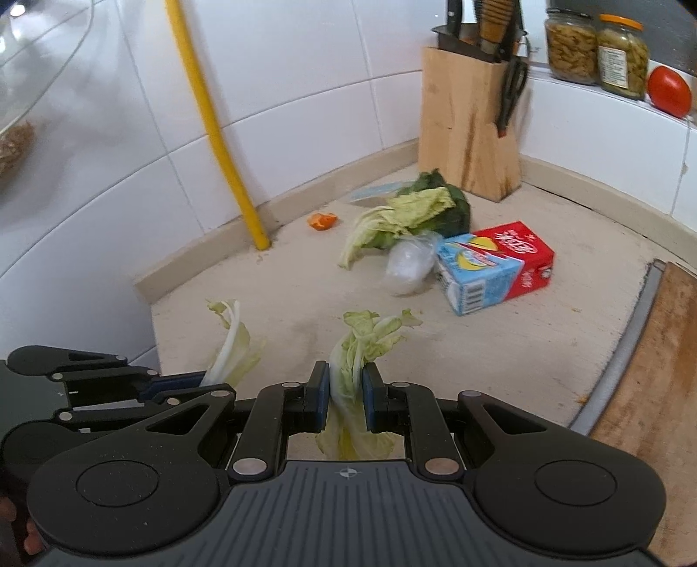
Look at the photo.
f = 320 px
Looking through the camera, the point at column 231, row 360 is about 7.9 in away.
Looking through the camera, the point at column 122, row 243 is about 13.8 in away.
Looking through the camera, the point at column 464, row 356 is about 9.7 in away.
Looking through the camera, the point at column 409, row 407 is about 3.3 in away.
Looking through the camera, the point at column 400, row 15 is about 15.3 in away.
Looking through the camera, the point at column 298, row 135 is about 16.7 in away.
